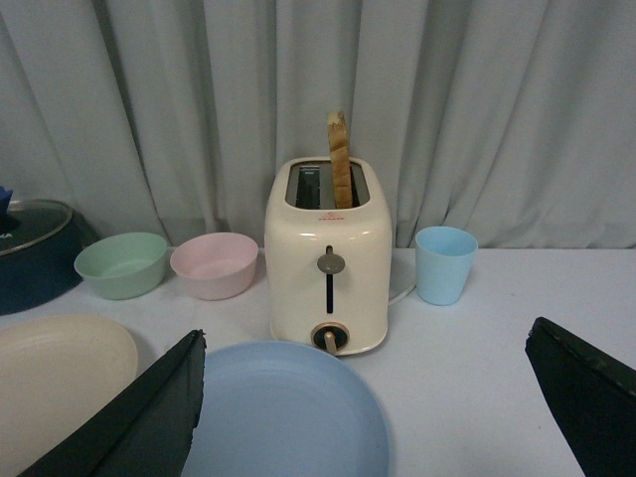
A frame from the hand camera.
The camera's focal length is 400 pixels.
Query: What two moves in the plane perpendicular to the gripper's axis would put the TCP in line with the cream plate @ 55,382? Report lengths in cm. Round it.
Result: It's 28 cm left and 26 cm down.
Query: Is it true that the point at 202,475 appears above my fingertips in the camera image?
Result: No.
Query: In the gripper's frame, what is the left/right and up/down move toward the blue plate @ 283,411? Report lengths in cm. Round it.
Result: Shift 4 cm left and 25 cm down.
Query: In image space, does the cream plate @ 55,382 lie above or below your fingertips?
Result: The cream plate @ 55,382 appears below the fingertips in the frame.
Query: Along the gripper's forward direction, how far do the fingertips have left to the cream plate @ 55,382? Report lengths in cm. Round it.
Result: That'd be 20 cm.
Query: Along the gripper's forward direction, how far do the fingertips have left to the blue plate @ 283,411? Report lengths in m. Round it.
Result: The blue plate @ 283,411 is 0.17 m ahead.
